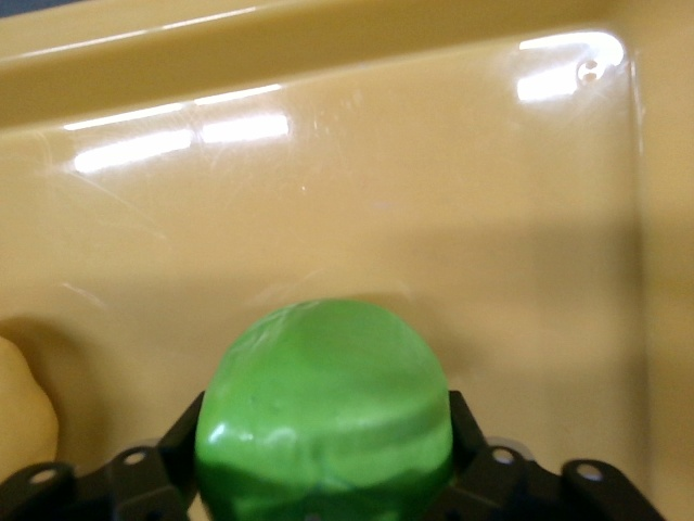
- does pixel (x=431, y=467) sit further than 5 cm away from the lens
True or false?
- true
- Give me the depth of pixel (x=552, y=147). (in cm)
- 14.8 cm
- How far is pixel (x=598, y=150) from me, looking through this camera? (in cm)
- 14.6 cm
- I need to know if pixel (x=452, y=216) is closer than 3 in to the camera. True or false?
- false
